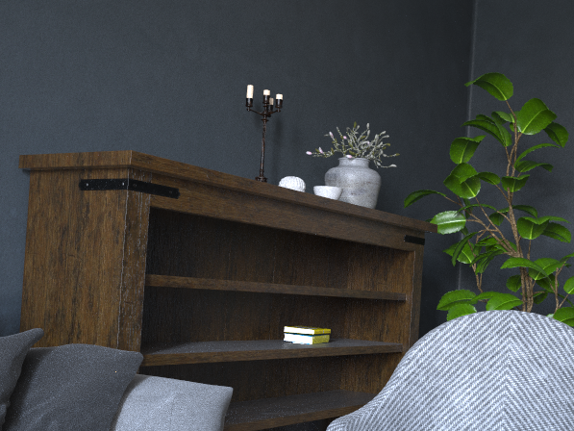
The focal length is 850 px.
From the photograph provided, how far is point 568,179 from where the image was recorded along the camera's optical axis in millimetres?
4884

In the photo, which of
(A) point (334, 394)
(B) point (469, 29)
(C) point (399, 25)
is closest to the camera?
(A) point (334, 394)

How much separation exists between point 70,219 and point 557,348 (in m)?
1.42

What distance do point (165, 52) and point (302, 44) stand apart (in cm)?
87

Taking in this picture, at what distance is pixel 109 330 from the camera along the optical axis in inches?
93.2

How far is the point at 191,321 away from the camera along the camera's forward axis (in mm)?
3154

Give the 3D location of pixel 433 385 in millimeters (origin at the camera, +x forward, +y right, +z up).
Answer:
(1802, 315, -366)

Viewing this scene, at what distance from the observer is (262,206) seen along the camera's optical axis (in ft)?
9.43

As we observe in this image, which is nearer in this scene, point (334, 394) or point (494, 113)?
point (334, 394)

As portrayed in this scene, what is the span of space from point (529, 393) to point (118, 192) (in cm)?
124

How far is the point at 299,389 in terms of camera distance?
12.2ft

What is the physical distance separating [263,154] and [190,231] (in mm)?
443

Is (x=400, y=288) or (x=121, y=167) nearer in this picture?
(x=121, y=167)

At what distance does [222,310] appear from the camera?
3.30 meters

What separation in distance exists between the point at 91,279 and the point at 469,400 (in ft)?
3.76

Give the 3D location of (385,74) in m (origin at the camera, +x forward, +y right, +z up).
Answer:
(4.43, 0.51, 0.72)

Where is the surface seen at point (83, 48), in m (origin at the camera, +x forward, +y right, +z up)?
(2.82, -0.64, 0.52)

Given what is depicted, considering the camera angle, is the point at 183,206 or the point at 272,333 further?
the point at 272,333

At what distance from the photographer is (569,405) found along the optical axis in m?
1.71

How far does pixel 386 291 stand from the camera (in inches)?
144

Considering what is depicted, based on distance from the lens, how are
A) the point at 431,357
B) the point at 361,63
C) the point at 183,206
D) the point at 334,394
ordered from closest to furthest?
the point at 431,357 → the point at 183,206 → the point at 334,394 → the point at 361,63

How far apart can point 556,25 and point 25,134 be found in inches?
137

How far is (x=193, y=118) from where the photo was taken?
3.24 metres
